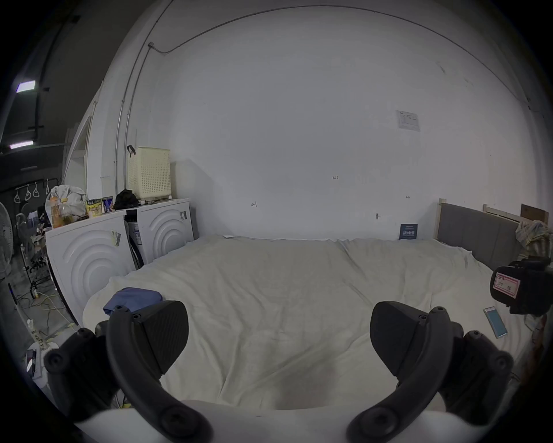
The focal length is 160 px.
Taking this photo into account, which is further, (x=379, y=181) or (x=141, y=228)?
(x=379, y=181)

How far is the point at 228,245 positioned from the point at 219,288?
1.667 feet

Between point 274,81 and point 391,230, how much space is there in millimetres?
1572

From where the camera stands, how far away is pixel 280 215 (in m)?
1.295

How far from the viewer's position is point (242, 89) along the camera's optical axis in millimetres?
1142

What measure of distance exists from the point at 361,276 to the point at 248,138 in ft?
4.130

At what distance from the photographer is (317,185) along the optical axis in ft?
3.880

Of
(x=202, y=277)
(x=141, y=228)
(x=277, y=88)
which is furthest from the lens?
(x=277, y=88)

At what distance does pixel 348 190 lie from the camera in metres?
1.133

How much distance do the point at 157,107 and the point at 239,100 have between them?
4.185 ft

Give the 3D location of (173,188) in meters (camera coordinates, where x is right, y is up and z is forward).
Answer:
(-1.114, 0.364, 1.520)

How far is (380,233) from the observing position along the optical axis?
1.128 m

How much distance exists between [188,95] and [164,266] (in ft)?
5.676

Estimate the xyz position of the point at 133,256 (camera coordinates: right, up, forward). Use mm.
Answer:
(-927, -223, 781)

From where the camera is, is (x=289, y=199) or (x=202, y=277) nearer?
(x=202, y=277)

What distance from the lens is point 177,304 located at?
0.075m

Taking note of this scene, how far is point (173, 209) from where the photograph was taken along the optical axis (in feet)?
3.759

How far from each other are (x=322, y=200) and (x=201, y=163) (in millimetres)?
1131

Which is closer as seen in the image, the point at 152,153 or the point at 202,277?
the point at 202,277

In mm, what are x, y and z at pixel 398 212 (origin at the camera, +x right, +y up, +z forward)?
(950, 75, 1060)

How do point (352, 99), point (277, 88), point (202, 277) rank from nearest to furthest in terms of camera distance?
point (202, 277) < point (352, 99) < point (277, 88)

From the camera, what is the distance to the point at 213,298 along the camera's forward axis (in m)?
0.533

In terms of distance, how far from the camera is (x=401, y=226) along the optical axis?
1.068 metres
